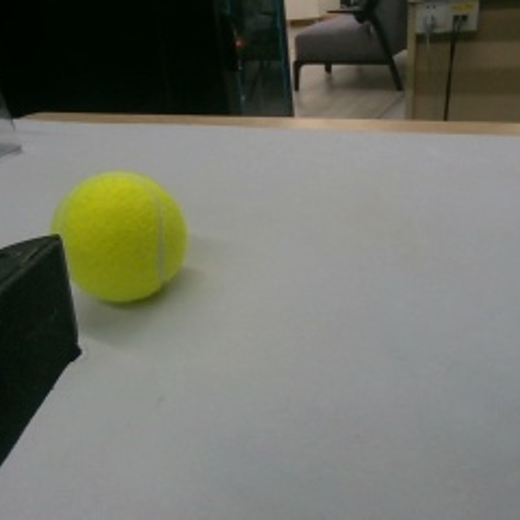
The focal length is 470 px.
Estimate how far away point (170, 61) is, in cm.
140.5
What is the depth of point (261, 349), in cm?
20.7
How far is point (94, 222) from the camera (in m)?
0.213
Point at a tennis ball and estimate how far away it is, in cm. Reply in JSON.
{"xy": [120, 219], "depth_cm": 21.4}
